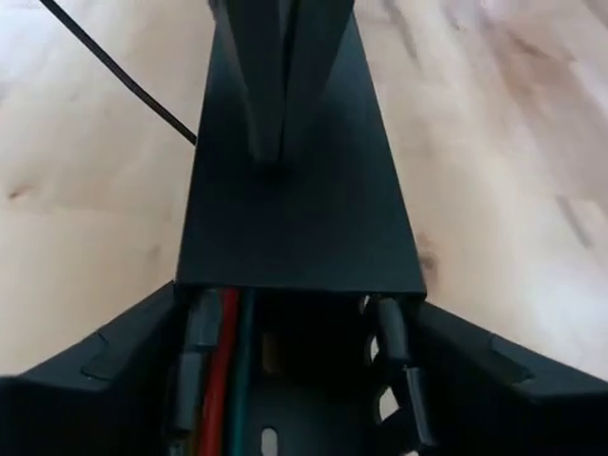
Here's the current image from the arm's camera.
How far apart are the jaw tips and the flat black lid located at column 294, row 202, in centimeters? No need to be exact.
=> 3
